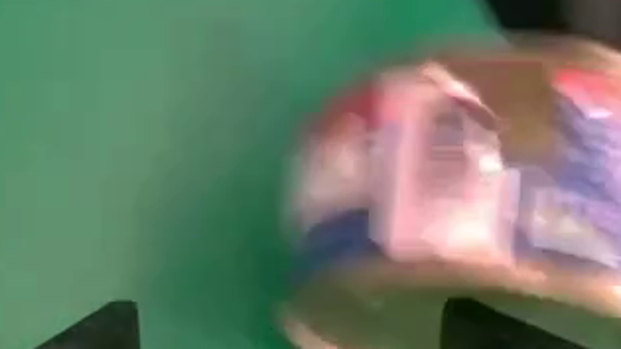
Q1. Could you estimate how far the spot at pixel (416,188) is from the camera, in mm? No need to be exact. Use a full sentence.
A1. The distance between the camera and the spot at pixel (416,188) comes out to 107 millimetres.

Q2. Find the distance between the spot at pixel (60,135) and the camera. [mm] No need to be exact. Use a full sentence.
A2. The spot at pixel (60,135) has a depth from the camera of 179 millimetres.

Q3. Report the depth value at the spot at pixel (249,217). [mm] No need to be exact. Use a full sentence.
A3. Seen from the camera, the spot at pixel (249,217) lies at a depth of 179 millimetres.

